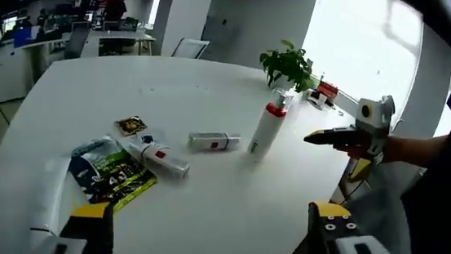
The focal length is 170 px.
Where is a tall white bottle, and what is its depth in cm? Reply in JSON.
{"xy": [274, 113], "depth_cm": 32.1}
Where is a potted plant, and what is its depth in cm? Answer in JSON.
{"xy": [286, 69], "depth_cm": 93.0}
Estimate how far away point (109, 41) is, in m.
2.702
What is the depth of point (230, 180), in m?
0.312
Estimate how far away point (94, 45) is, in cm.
164.2
